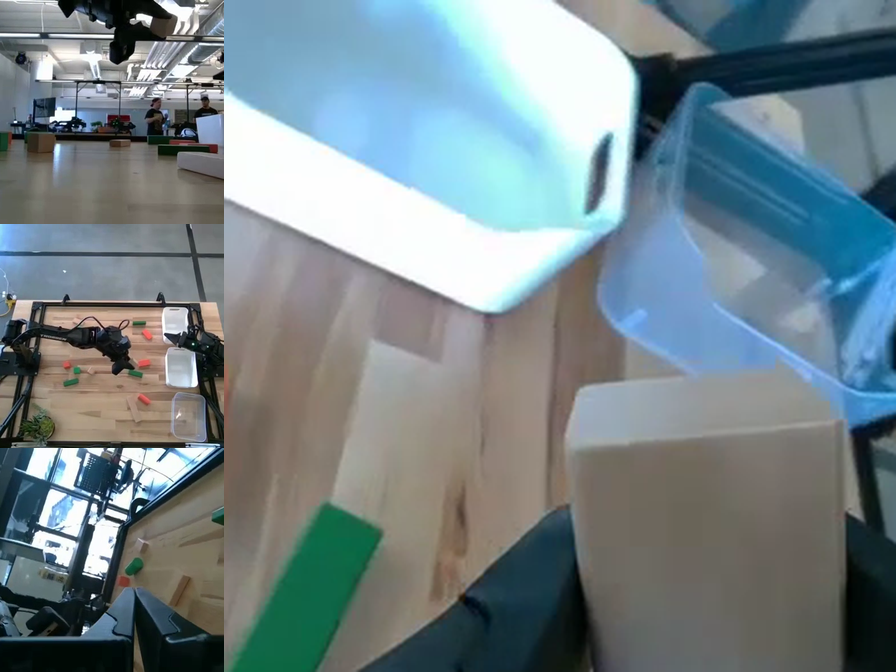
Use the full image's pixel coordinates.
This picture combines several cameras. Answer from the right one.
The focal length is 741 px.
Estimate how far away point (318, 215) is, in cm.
30.8
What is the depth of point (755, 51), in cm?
43.5
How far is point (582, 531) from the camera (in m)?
0.084
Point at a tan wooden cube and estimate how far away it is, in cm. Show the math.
Pixel: (710, 529)
Edges: (576, 539), (845, 525)
Size in the image = sqrt((845 - 576)^2 + (539 - 525)^2) = 269 px
True size: about 3.0 cm
Distance = focal length * true size / size in the image = 741 * 3.0 / 269 = 8.3 cm
